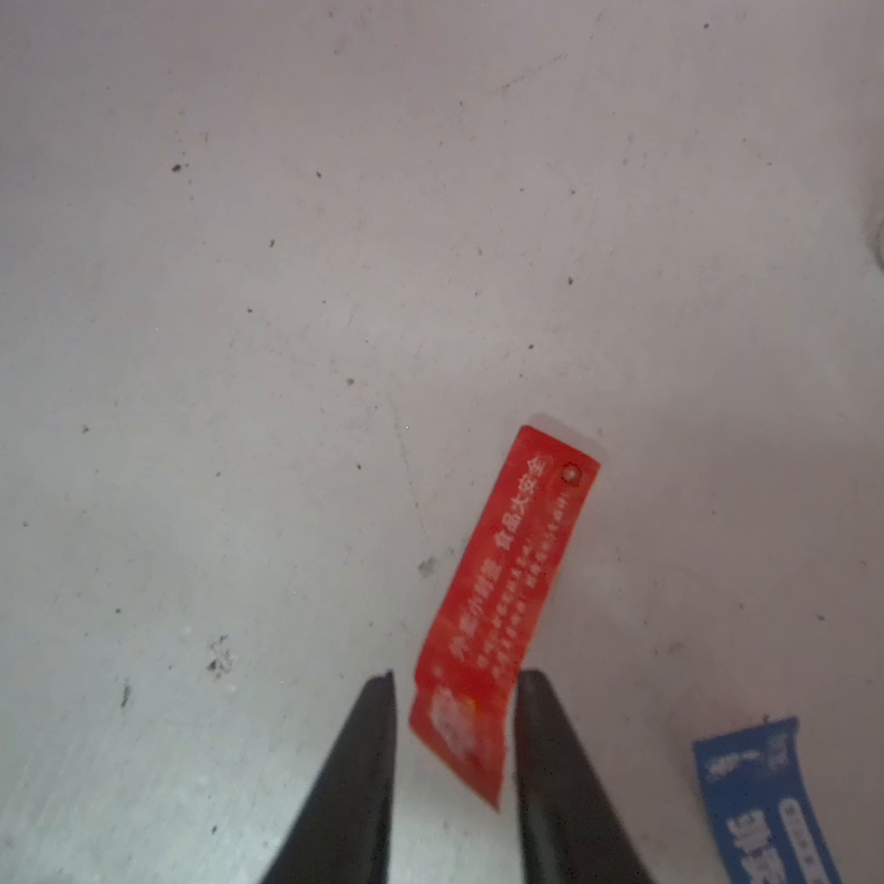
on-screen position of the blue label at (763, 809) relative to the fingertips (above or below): below
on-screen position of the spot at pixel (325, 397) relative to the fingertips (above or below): above
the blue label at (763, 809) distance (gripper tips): 7.5cm
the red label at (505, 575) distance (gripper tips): 4.1cm
